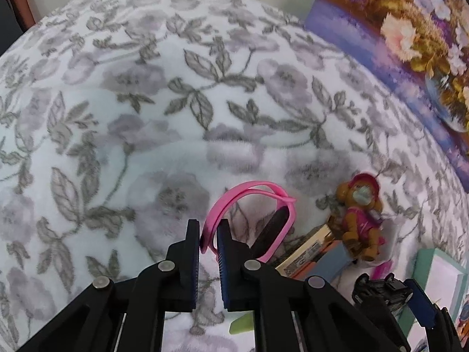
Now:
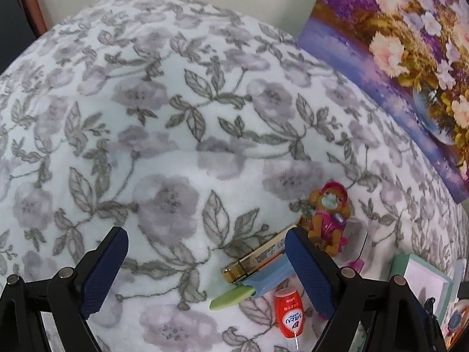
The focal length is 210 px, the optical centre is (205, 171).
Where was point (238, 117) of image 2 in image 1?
[251, 100]
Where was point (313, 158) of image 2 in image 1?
[336, 146]
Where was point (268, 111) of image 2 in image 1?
[283, 94]
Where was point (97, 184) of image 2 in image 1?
[83, 187]
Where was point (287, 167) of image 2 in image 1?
[313, 157]
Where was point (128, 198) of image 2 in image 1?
[121, 202]
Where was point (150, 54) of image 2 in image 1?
[144, 36]
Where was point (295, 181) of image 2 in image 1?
[320, 173]
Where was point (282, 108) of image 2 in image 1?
[297, 92]
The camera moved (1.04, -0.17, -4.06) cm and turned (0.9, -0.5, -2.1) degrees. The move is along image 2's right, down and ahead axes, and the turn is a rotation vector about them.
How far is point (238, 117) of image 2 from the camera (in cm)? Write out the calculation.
In image 1: (251, 100)
Lens distortion: small
Corrected for the turn = (251, 100) rotated by (-0.9, 0.5, 2.1) degrees = (255, 105)
Parallax in x = 255 - 238 = 17 px
Pixels from centre = 255 - 205 = 50 px
Depth = (focal length · move right - pixels from centre · move ahead) / parallax = (210 · 1.04 - 50 · (-4.06)) / 17 = (218.4 - (-203)) / 17 = 421.4 / 17 = 24.8 cm
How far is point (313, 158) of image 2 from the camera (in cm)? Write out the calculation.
In image 1: (336, 146)
Lens distortion: too large to triangulate
Depth ≈ 22.6 cm
